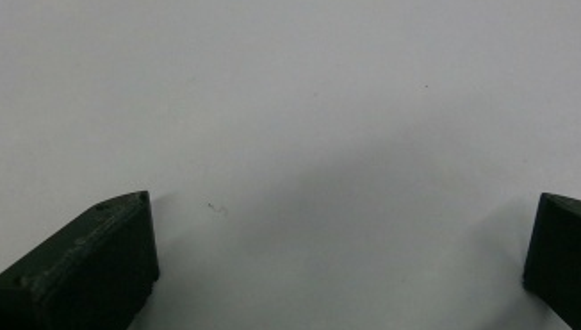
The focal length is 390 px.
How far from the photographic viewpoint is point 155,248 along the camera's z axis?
10.4 centimetres

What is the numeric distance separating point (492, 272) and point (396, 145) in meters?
0.043

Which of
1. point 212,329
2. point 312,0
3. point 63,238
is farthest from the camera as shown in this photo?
point 312,0

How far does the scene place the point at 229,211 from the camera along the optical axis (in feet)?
0.354

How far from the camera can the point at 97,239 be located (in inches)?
2.69

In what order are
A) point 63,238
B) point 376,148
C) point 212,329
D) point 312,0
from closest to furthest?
1. point 63,238
2. point 212,329
3. point 376,148
4. point 312,0

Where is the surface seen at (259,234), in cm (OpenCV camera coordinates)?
(-0.8, 1.9, 10.4)

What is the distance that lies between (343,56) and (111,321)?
0.103 metres

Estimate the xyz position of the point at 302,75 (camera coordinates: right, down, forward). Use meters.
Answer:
(0.004, -0.029, 0.129)

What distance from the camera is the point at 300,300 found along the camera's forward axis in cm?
9.6

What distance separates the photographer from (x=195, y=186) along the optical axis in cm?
11.2

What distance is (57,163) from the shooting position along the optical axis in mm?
118

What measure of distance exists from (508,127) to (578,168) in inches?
0.87

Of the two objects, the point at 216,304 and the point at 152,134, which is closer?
the point at 216,304

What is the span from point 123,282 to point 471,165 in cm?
9.5

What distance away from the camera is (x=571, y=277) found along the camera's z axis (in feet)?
0.226

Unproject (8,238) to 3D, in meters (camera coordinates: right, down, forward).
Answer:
(-0.078, 0.020, 0.108)

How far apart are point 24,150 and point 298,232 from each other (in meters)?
0.088

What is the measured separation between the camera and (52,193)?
0.114 m

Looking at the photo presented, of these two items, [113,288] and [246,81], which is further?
[246,81]

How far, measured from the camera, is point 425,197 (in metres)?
0.106

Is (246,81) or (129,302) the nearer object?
(129,302)

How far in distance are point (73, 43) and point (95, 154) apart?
1.91 inches
